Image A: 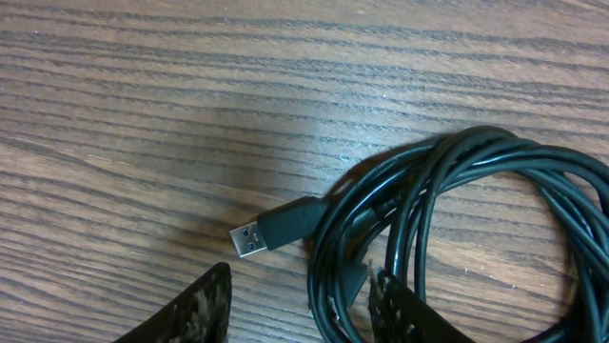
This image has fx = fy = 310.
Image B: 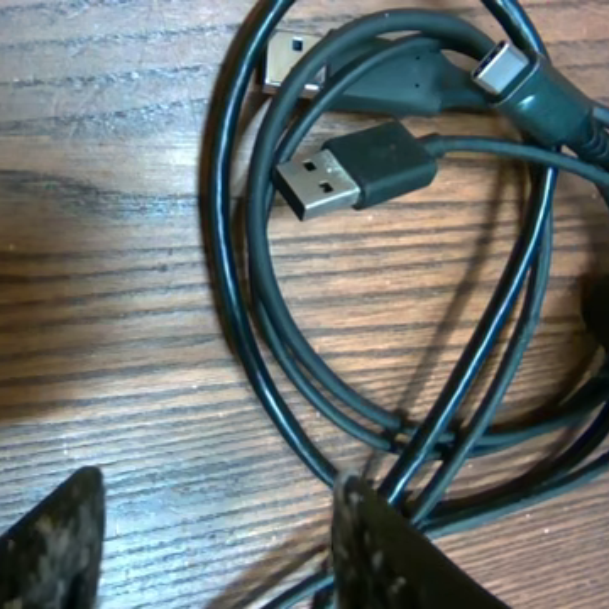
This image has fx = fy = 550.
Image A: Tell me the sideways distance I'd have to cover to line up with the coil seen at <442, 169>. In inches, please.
Right by 2 inches.

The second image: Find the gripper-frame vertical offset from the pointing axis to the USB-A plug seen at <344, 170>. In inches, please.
Up by 2 inches.

